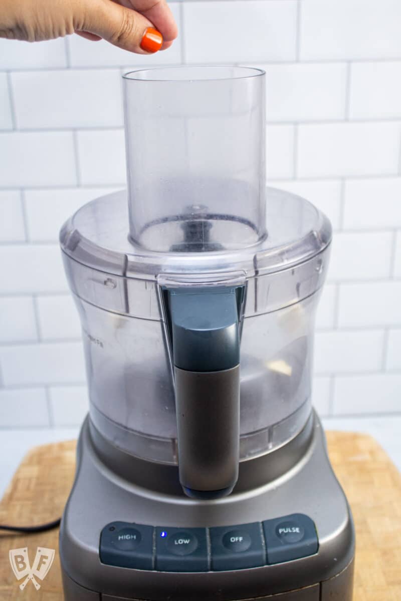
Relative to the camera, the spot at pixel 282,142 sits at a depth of 91.9 centimetres.
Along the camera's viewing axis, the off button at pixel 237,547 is 65.9 centimetres out.
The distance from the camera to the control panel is 66.2 centimetres.
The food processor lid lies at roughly 65.0 centimetres from the camera.
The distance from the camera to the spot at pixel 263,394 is 71.1 centimetres.
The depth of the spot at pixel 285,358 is 71.9 centimetres.
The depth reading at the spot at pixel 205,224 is 69.7 centimetres.
